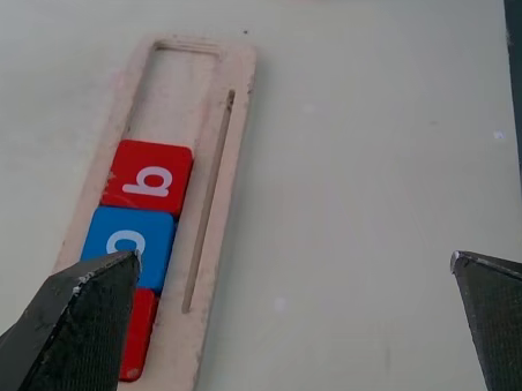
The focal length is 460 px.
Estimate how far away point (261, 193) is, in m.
0.190
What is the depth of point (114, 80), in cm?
21.2
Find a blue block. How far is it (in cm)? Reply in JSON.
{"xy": [119, 230], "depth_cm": 17.1}
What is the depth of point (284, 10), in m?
0.238
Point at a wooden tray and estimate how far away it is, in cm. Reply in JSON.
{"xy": [183, 95], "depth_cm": 20.9}
